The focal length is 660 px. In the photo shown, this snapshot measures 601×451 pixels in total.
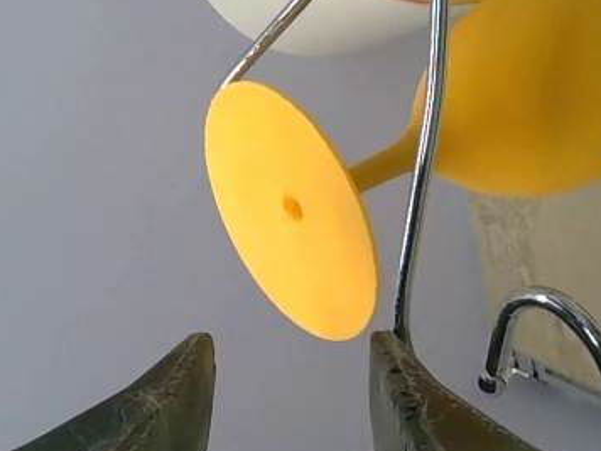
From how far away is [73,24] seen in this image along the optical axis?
0.52 meters

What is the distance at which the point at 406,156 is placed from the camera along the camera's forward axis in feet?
0.58

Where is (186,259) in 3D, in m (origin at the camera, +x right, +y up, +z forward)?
(-0.100, -0.030, 0.584)

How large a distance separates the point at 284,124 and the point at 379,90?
1.607ft

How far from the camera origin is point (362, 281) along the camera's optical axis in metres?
0.16

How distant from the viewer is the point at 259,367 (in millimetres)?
628

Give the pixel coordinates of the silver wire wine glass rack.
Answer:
(419, 166)

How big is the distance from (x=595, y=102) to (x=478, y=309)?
550 millimetres

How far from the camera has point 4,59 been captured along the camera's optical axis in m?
0.51

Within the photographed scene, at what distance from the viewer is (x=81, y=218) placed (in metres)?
0.55

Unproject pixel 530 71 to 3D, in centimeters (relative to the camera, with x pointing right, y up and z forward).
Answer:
(7.0, 4.7, 19.7)

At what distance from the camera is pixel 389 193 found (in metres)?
0.65

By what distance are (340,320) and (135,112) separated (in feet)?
1.36

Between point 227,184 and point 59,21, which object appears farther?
point 59,21

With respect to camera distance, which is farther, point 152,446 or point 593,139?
point 593,139

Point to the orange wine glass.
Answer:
(573, 73)

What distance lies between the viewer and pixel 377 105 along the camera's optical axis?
63.4 cm

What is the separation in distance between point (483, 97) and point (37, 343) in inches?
18.20

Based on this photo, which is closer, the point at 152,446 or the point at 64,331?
the point at 152,446
